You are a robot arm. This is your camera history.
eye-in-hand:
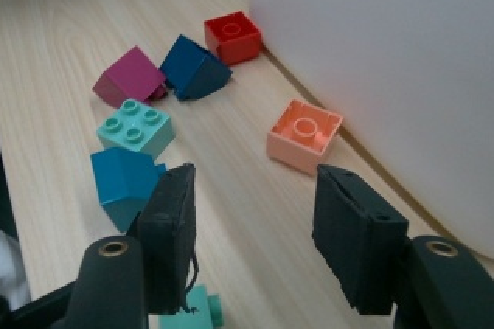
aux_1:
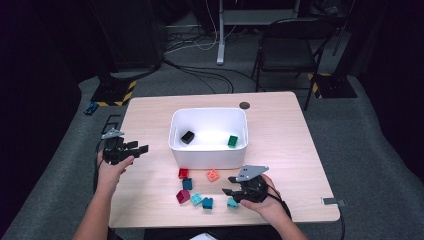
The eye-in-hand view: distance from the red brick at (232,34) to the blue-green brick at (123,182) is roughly fourteen centimetres
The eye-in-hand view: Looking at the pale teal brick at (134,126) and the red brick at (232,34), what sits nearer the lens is the pale teal brick.
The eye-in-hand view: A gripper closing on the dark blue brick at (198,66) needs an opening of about four centimetres.
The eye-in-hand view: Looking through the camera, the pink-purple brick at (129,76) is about twenty-one centimetres away.
